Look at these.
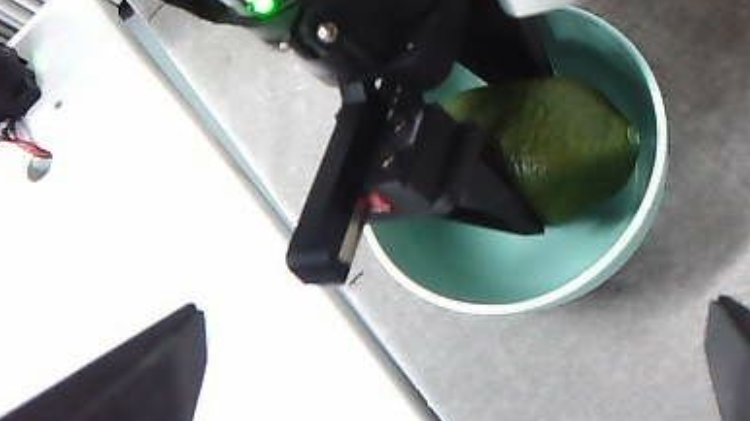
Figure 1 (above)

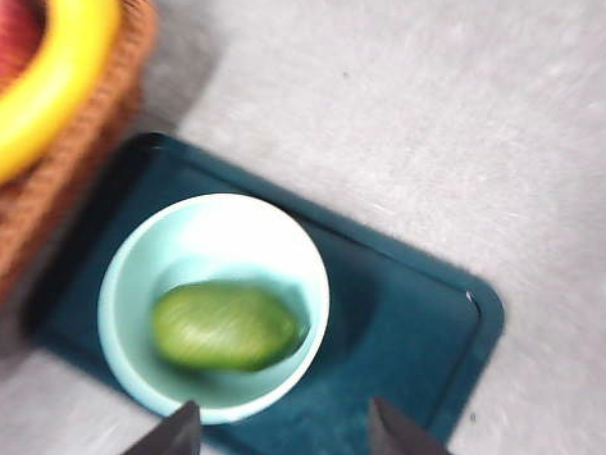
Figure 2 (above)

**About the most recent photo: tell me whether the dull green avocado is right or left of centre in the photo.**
left

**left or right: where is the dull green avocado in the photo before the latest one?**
right

